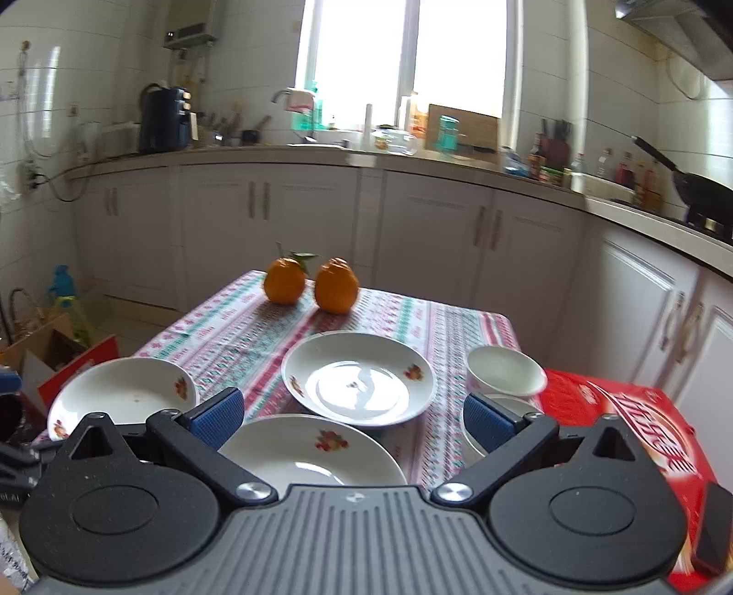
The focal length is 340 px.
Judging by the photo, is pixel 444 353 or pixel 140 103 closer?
pixel 444 353

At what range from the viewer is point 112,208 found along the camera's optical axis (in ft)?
4.304

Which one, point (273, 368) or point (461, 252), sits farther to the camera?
point (461, 252)

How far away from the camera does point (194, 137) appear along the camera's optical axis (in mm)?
1227

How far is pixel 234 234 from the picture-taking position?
127.7cm

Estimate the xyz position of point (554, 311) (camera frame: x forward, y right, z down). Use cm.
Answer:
(117.9, 77.7, -1.0)

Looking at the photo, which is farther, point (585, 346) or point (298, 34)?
point (298, 34)

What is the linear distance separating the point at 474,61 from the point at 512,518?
1.910m

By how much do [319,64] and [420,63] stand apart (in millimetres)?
524

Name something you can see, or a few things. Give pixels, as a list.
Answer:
- red box (628, 420)

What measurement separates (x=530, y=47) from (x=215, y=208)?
5.517 feet

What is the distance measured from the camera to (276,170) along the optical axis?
1.140 meters

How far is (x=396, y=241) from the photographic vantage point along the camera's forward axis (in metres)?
1.189

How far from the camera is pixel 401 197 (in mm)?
1121

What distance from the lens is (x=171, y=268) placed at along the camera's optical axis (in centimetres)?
139.7

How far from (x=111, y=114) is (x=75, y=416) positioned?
2074mm

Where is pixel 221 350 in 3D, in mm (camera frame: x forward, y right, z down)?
(459, -191, 52)

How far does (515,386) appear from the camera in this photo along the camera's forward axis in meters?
0.412
